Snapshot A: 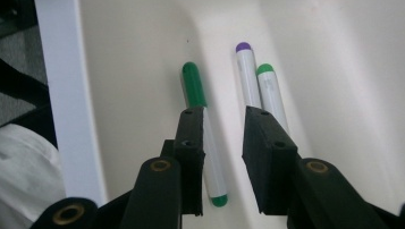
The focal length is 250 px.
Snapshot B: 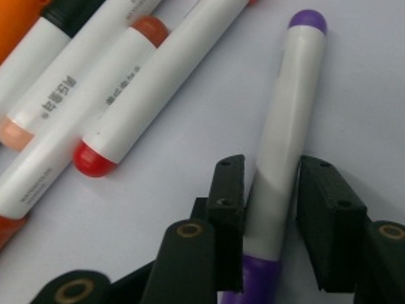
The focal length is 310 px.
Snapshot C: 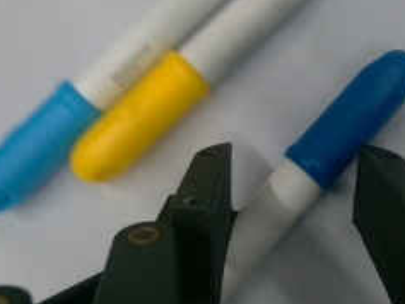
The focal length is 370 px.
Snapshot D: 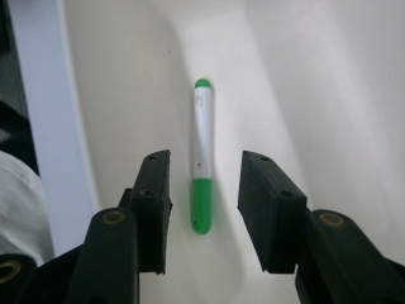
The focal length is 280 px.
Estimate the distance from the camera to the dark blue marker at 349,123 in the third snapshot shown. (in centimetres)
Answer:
The depth is 10.3 cm.
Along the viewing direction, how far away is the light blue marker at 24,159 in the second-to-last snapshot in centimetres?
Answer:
About 11.8 cm.
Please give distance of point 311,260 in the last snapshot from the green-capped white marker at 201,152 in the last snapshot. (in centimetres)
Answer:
About 17.5 cm apart.
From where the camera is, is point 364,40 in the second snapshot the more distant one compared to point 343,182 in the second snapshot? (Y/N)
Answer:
Y
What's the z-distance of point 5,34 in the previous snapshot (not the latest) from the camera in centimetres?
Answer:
14.1 cm, roughly.
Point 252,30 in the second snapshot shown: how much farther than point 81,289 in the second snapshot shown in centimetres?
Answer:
6.6 cm farther.
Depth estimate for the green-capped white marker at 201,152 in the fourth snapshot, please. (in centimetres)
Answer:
Somewhere near 23.9 cm.
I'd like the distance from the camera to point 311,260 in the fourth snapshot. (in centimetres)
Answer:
6.8 cm or so.
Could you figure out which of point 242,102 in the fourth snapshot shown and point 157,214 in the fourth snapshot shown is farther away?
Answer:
Point 242,102 in the fourth snapshot shown is farther.
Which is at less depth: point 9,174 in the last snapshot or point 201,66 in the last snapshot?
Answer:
That would be point 201,66 in the last snapshot.
